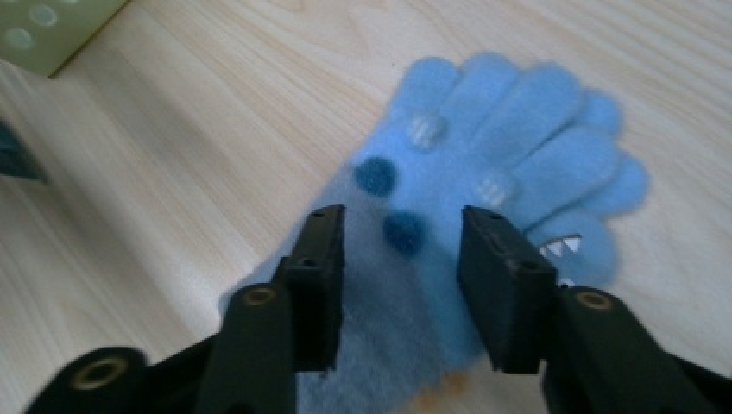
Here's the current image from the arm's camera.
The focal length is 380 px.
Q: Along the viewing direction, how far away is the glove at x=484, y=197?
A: 97 mm
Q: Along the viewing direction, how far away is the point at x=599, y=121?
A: 124 mm
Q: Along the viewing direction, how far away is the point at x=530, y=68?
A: 140 mm
